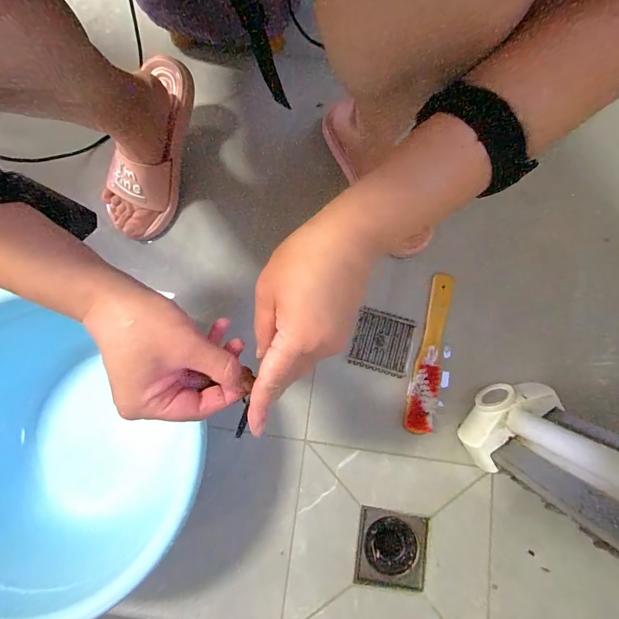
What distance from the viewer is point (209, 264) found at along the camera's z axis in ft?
1.80

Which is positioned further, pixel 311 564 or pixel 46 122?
pixel 46 122

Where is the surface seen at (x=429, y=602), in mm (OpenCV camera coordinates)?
(161, 396, 460)

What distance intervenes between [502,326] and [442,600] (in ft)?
1.30

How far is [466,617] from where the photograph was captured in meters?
0.45

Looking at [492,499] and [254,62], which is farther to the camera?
[254,62]

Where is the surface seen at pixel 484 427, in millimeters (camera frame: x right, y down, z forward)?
(225, 152, 438)

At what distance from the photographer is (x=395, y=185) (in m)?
0.21

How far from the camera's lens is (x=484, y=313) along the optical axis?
54.6 centimetres

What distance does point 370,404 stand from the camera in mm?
506

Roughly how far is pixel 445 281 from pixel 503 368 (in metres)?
0.16

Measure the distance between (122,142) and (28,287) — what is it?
32.4 cm

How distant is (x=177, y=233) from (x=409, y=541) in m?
0.58

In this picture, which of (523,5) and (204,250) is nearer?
(523,5)

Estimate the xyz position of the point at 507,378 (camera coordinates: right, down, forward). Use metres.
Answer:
(0.300, 0.105, 0.517)

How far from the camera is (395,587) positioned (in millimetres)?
467

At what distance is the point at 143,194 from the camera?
50.4 cm

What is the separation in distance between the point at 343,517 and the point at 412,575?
4.75 inches

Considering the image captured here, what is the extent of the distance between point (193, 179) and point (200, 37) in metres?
0.24

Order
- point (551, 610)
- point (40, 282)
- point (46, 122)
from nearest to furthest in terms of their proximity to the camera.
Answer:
point (40, 282) → point (551, 610) → point (46, 122)

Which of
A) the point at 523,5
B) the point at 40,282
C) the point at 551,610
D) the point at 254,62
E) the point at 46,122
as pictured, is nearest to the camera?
the point at 523,5

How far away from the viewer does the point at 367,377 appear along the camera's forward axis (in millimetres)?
511

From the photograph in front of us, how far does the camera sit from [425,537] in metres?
0.48
